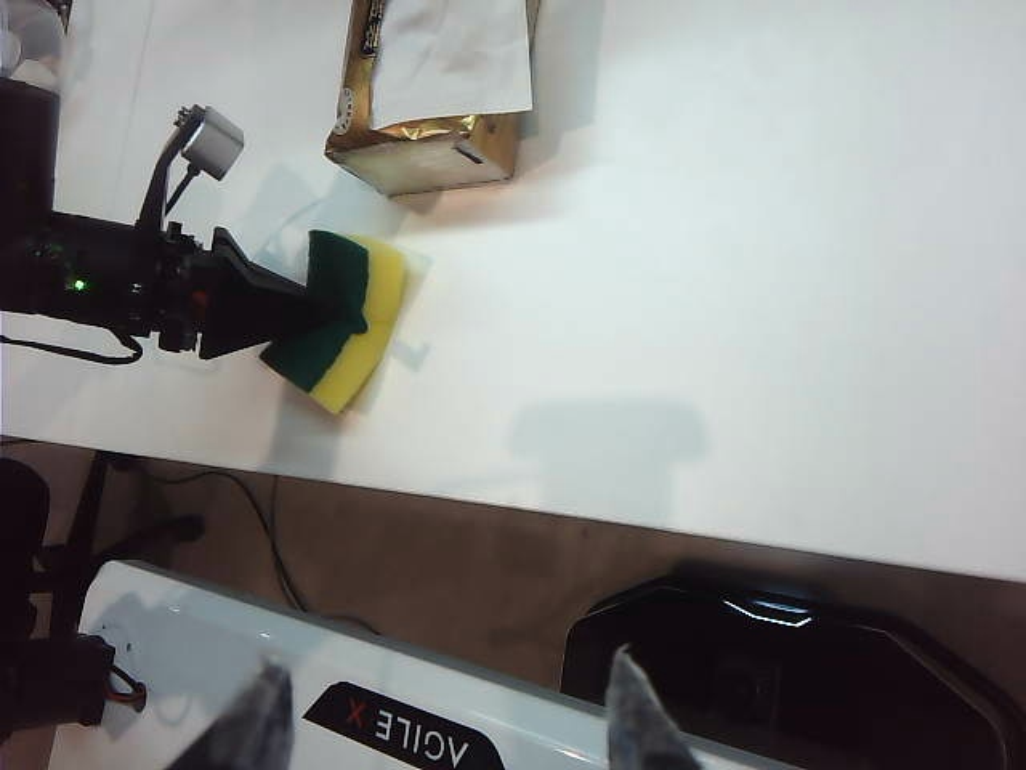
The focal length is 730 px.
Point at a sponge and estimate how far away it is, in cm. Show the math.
Location: (358, 273)
Edge pixels: (307, 391), (368, 240)
Apparent span = √((368 − 307)² + (391 − 240)²) = 163 px
True span ≈ 9.9 cm
Distance from the camera = focal length × true span ÷ apparent span = 730 × 9.9 ÷ 163 = 44.3 cm
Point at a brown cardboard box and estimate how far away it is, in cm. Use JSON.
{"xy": [433, 153], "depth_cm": 38.2}
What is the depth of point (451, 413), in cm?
40.1
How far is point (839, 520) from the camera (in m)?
0.28
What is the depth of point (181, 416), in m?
0.55
